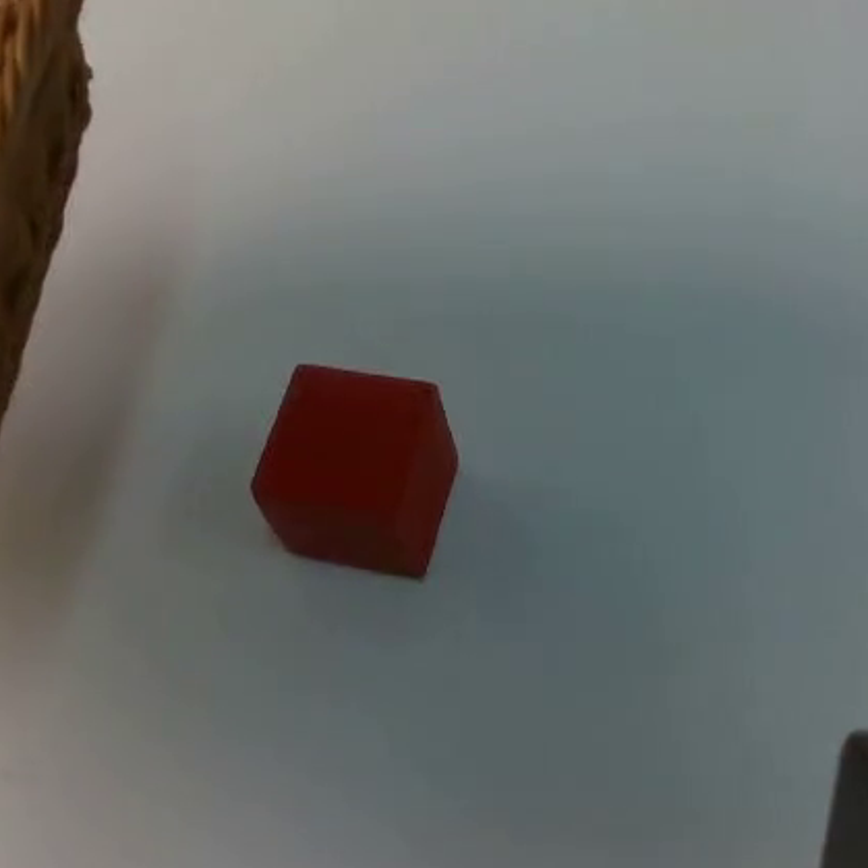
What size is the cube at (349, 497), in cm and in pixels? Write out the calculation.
Actual span: about 6.6 cm
Endpoints: (335, 564), (375, 376)
Span in pixels = sqrt((375 - 335)^2 + (564 - 376)^2) = 192 px
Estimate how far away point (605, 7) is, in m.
0.55
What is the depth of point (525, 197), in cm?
50.1
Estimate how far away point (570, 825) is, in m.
0.38
